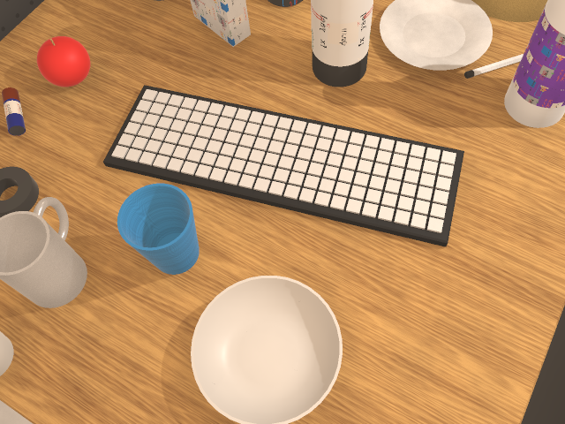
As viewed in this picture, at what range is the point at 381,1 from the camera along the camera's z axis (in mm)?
823

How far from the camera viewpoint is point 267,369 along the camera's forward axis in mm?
574

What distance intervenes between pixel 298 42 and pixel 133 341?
46.8 centimetres

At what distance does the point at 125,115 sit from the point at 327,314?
396mm

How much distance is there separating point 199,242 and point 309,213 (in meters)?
0.14

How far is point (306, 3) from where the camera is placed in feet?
2.72

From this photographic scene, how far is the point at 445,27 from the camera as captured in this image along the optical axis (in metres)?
0.79

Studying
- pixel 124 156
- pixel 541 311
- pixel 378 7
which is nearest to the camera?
pixel 541 311

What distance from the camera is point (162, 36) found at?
2.677ft

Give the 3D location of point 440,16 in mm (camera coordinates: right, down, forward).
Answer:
(230, -284, 796)

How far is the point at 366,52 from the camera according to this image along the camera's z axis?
2.367 feet

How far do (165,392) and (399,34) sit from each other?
0.56 metres

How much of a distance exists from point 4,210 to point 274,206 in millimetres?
325

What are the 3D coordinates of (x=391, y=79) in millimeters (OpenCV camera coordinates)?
(149, -181, 751)

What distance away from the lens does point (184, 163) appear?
690 millimetres

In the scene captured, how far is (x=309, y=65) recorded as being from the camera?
77.2 cm

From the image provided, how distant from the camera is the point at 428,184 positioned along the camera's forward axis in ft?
2.13

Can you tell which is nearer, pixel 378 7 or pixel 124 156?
pixel 124 156

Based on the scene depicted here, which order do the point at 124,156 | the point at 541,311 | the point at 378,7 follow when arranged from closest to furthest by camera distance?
the point at 541,311, the point at 124,156, the point at 378,7

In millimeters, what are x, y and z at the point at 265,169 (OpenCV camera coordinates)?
(-21, -52, 675)

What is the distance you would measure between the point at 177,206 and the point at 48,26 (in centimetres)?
43.3
